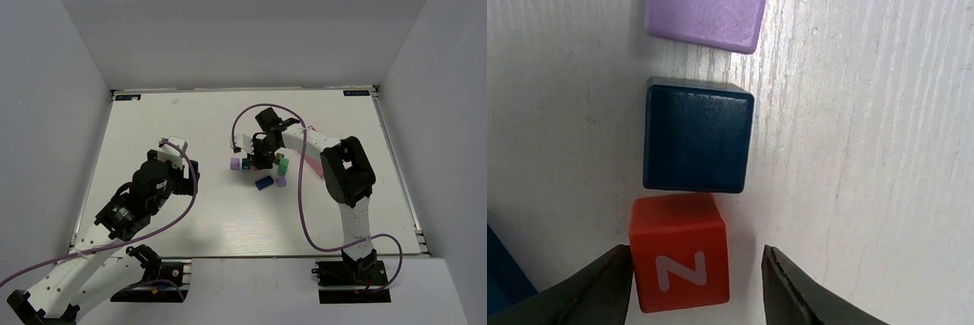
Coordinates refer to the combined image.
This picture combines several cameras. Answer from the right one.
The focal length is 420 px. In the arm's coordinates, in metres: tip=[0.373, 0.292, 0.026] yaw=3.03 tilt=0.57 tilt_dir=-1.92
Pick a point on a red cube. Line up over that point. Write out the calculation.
Red cube: pixel (679, 266)
Going straight down, the gripper lands at: (696, 256)
Error right in the picture: about -0.007 m
Error up in the picture: about 0.005 m (measured in the arm's xy plane; from this camera angle, the point appears below the landing spot)
Picture right, in the arm's axes = (cos(yaw), sin(yaw)) = (cos(3.03), sin(3.03)) = (-0.994, 0.111)
Picture up, in the arm's axes = (-sin(yaw), cos(yaw)) = (-0.111, -0.994)
Move = error right * picture right + error up * picture up = -0.007 * (-0.994, 0.111) + 0.005 * (-0.111, -0.994) = (0.006, -0.006) m
Target = tip + move = (0.373, 0.292) + (0.006, -0.006) = (0.379, 0.286) m
Length of the move = sqrt(0.006^2 + (-0.006)^2) = 0.008 m
Already lined up (within 0.02 m)? 0.008 < 0.02, so yes
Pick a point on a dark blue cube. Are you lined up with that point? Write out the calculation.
Dark blue cube: pixel (698, 138)
Going straight down, the gripper lands at: (696, 256)
Error right in the picture: about -0.001 m
Error up in the picture: about 0.045 m
Picture right, in the arm's axes = (cos(yaw), sin(yaw)) = (cos(3.03), sin(3.03)) = (-0.994, 0.111)
Picture up, in the arm's axes = (-sin(yaw), cos(yaw)) = (-0.111, -0.994)
Move = error right * picture right + error up * picture up = -0.001 * (-0.994, 0.111) + 0.045 * (-0.111, -0.994) = (-0.004, -0.045) m
Target = tip + move = (0.373, 0.292) + (-0.004, -0.045) = (0.369, 0.247) m
Length of the move = sqrt((-0.004)^2 + (-0.045)^2) = 0.045 m
Lined up (within 0.02 m)? 0.045 >= 0.02, so no
